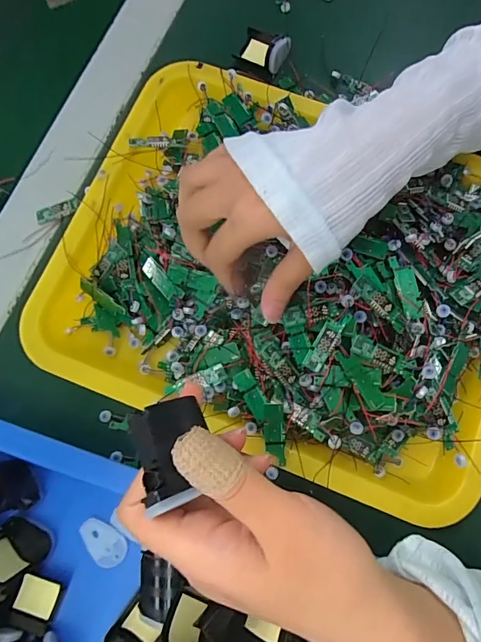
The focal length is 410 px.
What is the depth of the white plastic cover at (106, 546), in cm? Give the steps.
Edge pixels: (83, 522), (122, 562)
Actual size: about 3.8 cm
Size in pixels = sqrt((122 - 83)^2 + (562 - 522)^2) = 56 px
Depth = focal length * actual size / size in pixels = 410 * 3.8 / 56 = 27.8 cm
